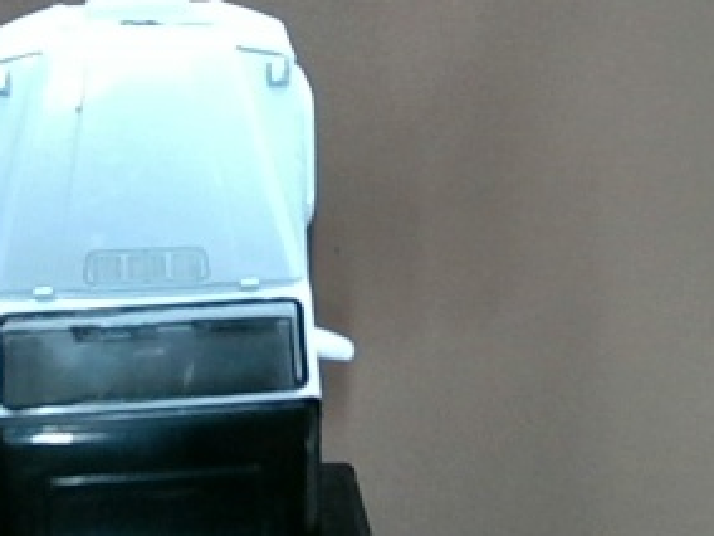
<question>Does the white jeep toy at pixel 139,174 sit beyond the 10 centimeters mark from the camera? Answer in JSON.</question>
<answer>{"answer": true}</answer>
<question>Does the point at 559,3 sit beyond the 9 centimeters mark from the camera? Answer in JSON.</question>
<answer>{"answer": true}</answer>
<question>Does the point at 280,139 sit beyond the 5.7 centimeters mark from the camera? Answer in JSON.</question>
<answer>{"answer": true}</answer>
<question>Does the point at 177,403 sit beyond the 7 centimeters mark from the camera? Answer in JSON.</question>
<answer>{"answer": true}</answer>
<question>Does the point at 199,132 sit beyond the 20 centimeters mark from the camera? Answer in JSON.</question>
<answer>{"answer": false}</answer>
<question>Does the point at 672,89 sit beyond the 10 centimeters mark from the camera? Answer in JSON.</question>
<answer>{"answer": true}</answer>
